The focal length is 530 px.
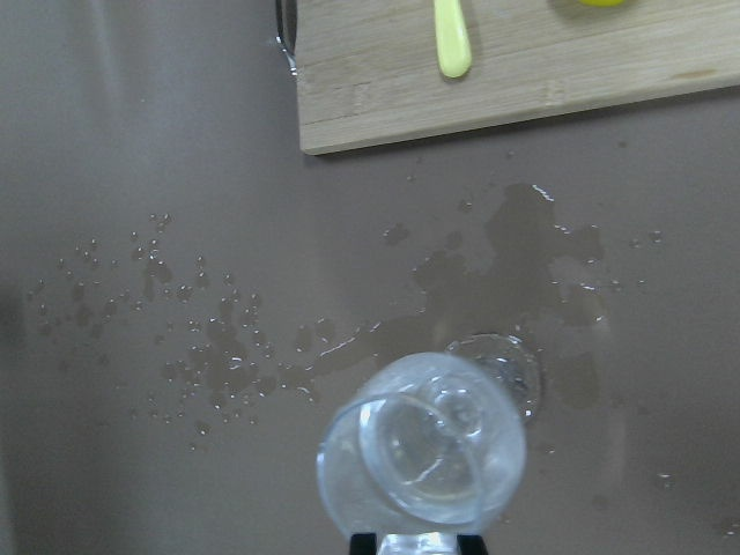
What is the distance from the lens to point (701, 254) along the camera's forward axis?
32.5 cm

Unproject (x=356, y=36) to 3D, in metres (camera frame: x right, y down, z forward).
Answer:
(-0.011, -0.178, 0.397)

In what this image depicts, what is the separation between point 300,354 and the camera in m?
0.428

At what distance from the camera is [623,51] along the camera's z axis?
12.96 inches

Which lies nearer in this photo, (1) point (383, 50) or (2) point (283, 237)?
(1) point (383, 50)

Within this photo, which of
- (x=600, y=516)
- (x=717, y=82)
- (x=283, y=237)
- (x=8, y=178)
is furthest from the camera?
(x=8, y=178)

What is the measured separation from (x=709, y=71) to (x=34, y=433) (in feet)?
2.136

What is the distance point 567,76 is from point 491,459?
252mm

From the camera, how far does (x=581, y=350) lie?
350 mm

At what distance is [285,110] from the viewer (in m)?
0.437

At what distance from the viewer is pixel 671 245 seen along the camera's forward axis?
332 millimetres

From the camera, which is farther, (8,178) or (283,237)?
(8,178)

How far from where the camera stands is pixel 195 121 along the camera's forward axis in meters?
0.470

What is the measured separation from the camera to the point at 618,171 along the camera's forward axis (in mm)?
344

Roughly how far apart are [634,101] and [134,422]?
1.575 feet

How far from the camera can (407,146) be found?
0.397m

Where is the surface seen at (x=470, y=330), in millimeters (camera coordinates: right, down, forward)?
(70, 38, 377)

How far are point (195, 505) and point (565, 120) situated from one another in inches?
16.84

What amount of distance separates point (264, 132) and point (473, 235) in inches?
7.73

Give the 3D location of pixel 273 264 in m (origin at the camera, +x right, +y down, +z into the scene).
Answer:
(-0.080, -0.010, 0.438)

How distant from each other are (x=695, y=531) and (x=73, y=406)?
527mm

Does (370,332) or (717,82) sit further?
(370,332)

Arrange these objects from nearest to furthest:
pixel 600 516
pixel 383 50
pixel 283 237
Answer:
pixel 600 516
pixel 383 50
pixel 283 237
